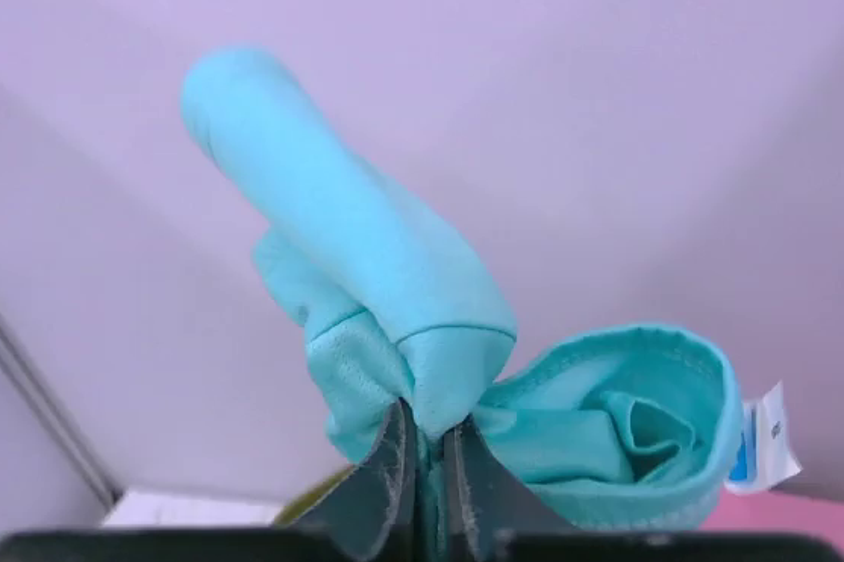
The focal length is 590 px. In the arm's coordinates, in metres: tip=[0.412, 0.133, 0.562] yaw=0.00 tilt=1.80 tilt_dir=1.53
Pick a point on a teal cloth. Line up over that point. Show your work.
Teal cloth: at (422, 320)
Going straight down, the gripper lands at: (433, 420)
Offset right in the image ≈ 0.003 m
Offset up in the image ≈ -0.003 m
Image right, in the arm's axes = (cos(yaw), sin(yaw)) = (cos(0.00), sin(0.00)) = (1.000, 0.000)
Image up, in the arm's axes = (-sin(yaw), cos(yaw)) = (0.000, 1.000)
Move = offset right · image right + offset up · image up = 0.003 · (1.000, 0.000) + (-0.003) · (0.000, 1.000) = (0.003, -0.003) m
New position = tip + move = (0.412, 0.133) + (0.003, -0.003) = (0.415, 0.130) m
Length of the move = √(0.003² + (-0.003)²) = 0.004 m
Already lined up (within 0.02 m)? 0.004 < 0.02, so yes
